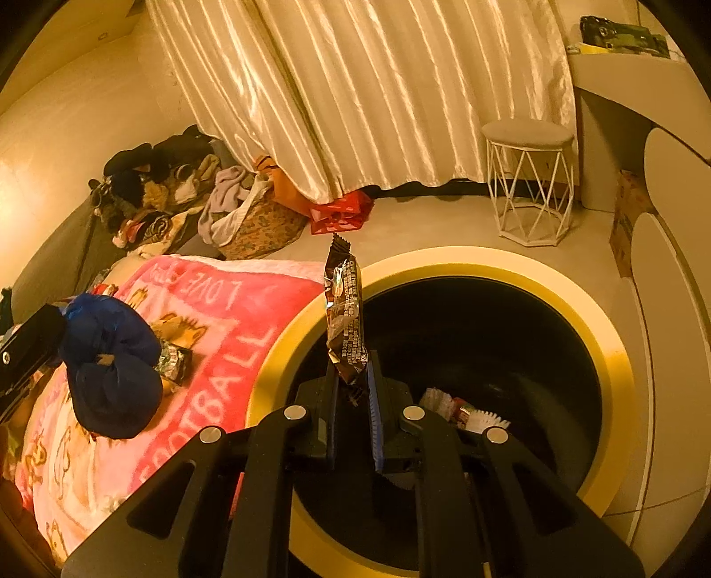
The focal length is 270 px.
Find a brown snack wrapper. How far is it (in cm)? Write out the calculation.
Position in the image: (341, 278)
Opposite edges: (337, 235), (352, 403)
Size in the image = sqrt((352 - 337)^2 + (403 - 235)^2) = 169 px
Actual size ≈ 8.0 cm
Depth = focal length * actual size / size in the image = 270 * 8.0 / 169 = 12.8 cm
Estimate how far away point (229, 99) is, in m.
1.249
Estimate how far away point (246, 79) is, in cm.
105.5
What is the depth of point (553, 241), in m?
0.836
